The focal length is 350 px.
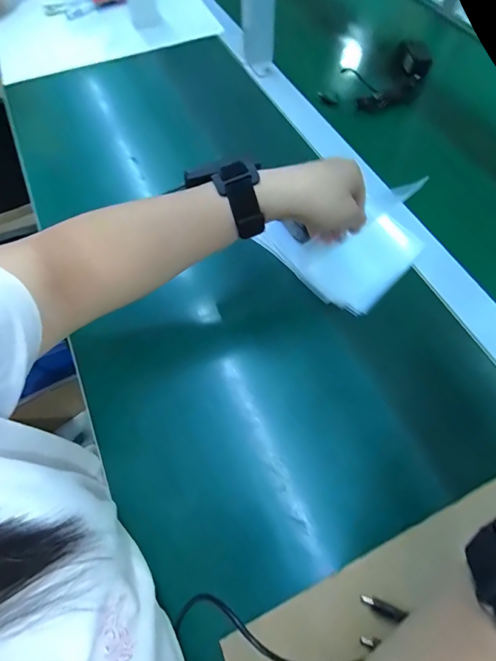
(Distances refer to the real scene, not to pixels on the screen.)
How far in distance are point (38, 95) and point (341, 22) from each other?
1101 millimetres

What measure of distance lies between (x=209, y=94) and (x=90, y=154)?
31.3 centimetres

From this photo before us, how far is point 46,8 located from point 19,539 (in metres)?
0.980

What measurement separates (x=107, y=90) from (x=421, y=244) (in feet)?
2.235

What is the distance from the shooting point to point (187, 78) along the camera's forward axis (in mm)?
757

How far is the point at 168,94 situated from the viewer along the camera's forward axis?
2.543 ft

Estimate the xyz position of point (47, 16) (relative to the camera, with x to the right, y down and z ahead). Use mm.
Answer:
(-407, -638, 702)

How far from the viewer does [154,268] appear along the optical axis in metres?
0.296

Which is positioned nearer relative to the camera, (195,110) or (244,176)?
(244,176)

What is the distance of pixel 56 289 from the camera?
268 mm

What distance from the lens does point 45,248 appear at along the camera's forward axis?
0.260m

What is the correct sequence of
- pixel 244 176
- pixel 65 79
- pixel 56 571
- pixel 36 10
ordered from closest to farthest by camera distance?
pixel 56 571 < pixel 244 176 < pixel 65 79 < pixel 36 10

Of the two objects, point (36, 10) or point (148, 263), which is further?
point (36, 10)

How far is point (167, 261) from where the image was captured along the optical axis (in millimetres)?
297

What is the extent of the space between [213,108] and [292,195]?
0.731 meters

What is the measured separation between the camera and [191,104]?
0.820m

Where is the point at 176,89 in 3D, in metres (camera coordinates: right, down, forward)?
(-0.159, -0.539, 0.772)

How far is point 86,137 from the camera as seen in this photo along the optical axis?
769 mm

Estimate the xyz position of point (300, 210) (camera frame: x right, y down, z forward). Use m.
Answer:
(0.044, -0.101, 0.292)

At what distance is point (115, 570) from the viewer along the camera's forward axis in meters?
0.198

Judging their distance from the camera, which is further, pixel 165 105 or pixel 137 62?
pixel 165 105

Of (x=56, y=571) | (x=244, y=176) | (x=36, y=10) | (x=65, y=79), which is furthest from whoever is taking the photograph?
(x=36, y=10)

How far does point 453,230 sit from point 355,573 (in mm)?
754
